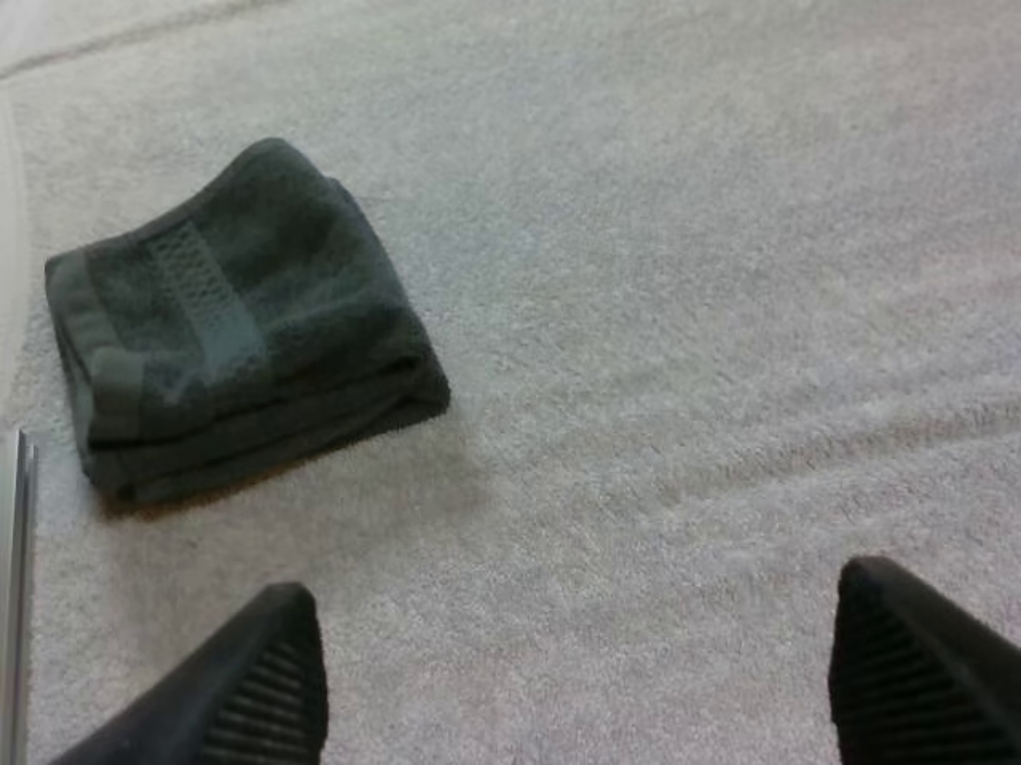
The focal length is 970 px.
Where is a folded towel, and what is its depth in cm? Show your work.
Pixel: (240, 329)
Edge pixels: (64, 374), (392, 263)
Span in the image = sqrt((392 - 64)^2 + (374 - 263)^2) = 346 px
Real span: about 15.1 cm
Depth = focal length * real span / span in the image = 970 * 15.1 / 346 = 42.3 cm
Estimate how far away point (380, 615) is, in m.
0.377
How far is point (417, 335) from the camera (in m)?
0.403
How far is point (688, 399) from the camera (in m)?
0.426
